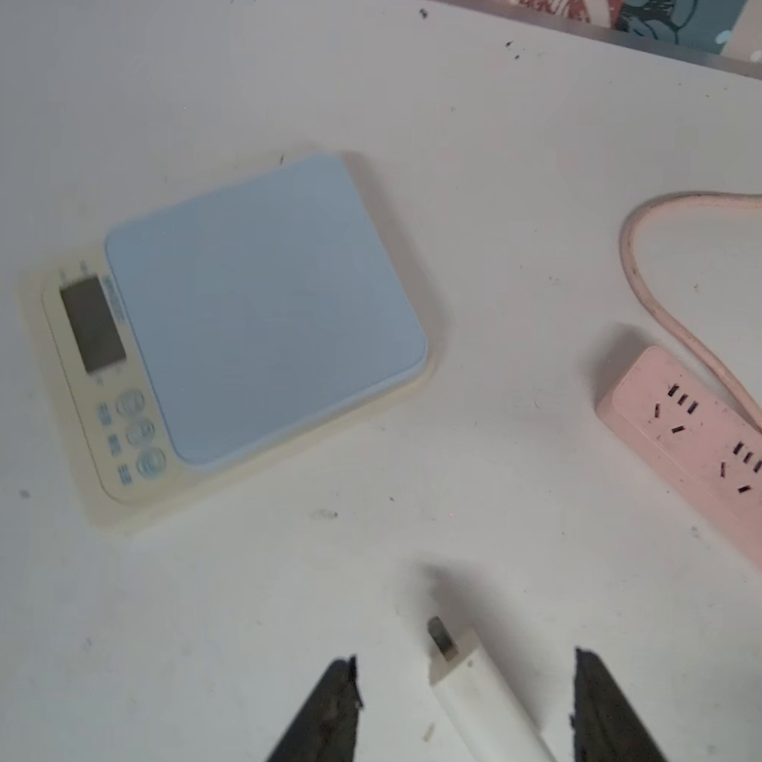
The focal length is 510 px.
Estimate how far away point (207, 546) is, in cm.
24.9
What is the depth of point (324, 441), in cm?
26.7
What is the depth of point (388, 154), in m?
0.319
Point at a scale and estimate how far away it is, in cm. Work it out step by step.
Position in the image: (223, 330)
Opposite edges: (55, 411), (387, 255)
Apparent span = sqrt((387 - 55)**2 + (411 - 255)**2) = 367 px
Physical span ~ 18.7 cm
Depth = focal length * physical span / apparent span = 510 * 18.7 / 367 = 26.0 cm
